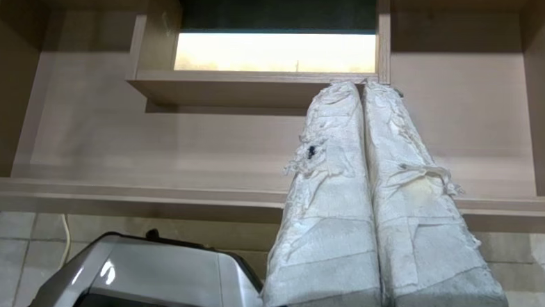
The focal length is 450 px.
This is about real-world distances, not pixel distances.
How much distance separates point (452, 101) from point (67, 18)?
0.731 metres

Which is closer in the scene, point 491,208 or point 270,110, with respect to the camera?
point 491,208

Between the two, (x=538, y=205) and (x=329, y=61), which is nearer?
(x=538, y=205)

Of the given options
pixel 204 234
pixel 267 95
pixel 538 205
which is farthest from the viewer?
pixel 204 234

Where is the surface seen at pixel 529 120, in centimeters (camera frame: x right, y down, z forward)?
(42.7, -5.3, 69.9)

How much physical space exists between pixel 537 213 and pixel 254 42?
56.3cm

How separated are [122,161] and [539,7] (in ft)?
2.418

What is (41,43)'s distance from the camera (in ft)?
2.856

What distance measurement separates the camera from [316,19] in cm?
84.2

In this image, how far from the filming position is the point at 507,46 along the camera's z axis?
2.425ft

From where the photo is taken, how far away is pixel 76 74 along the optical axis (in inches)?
33.65

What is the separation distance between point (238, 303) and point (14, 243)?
0.606m

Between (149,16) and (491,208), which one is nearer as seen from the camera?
(491,208)

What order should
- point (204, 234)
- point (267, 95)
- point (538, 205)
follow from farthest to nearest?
point (204, 234)
point (267, 95)
point (538, 205)

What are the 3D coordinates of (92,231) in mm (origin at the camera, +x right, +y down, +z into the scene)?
(-388, 169, 1042)

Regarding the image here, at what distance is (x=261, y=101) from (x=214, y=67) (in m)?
0.155

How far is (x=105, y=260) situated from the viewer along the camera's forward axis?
77.5cm

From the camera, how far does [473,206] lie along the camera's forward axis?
1.883ft

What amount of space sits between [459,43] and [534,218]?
34.8 cm

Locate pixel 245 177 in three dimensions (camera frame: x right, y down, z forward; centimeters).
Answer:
(-4.2, 3.9, 76.0)

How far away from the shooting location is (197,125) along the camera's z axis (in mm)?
795

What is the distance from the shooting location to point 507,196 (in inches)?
26.88

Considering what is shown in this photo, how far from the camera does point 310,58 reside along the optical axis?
2.696 feet
